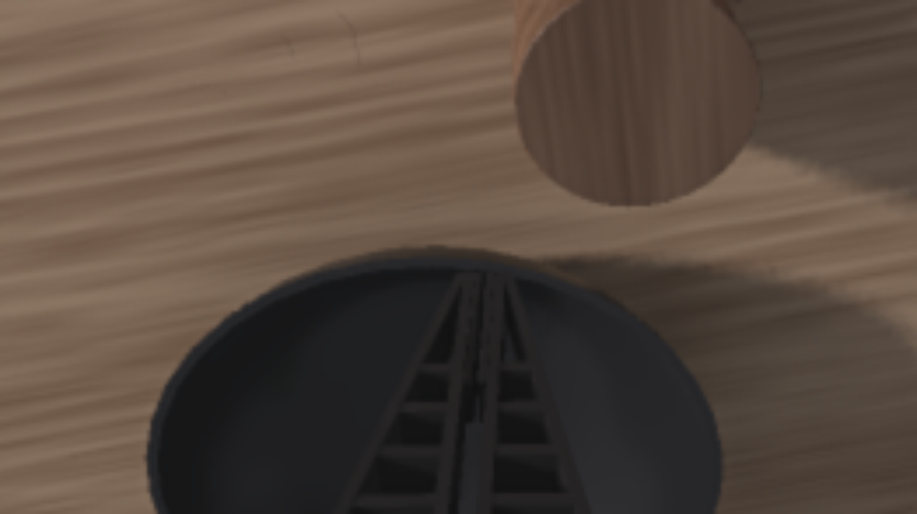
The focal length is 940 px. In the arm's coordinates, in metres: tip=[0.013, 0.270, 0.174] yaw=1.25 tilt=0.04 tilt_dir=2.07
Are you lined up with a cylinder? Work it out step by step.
Cylinder: pixel (628, 61)
Spot straight below the gripper: (498, 20)
Offset right in the image ≈ 0.028 m
Offset up in the image ≈ 0.015 m (measured parallel to the ground, though from here the point appears below the landing spot)
Image right, in the arm's axes = (cos(yaw), sin(yaw)) = (cos(1.25), sin(1.25)) = (0.315, 0.949)
Image up, in the arm's axes = (-sin(yaw), cos(yaw)) = (-0.949, 0.315)
Move = offset right × image right + offset up × image up = 0.028 × (0.315, 0.949) + 0.015 × (-0.949, 0.315) = (-0.005, 0.031) m
Goal = tip + move = (0.013, 0.270) + (-0.005, 0.031) = (0.008, 0.301) m
Distance to move = √((-0.005)² + 0.031²) = 0.031 m
Lined up (within 0.02 m)? 0.031 ≥ 0.02, so no
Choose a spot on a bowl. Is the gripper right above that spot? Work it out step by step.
Bowl: pixel (334, 375)
Spot straight below the gripper: (498, 20)
Offset right in the image ≈ -0.056 m
Offset up in the image ≈ -0.118 m
Image right, in the arm's axes = (cos(yaw), sin(yaw)) = (cos(1.25), sin(1.25)) = (0.315, 0.949)
Image up, in the arm's axes = (-sin(yaw), cos(yaw)) = (-0.949, 0.315)
Move = offset right × image right + offset up × image up = -0.056 × (0.315, 0.949) + (-0.118) × (-0.949, 0.315) = (0.094, -0.090) m
Goal = tip + move = (0.013, 0.270) + (0.094, -0.090) = (0.107, 0.180) m
Distance to move = √(0.094² + (-0.090)²) = 0.130 m
Lined up (within 0.02 m)? 0.130 ≥ 0.02, so no
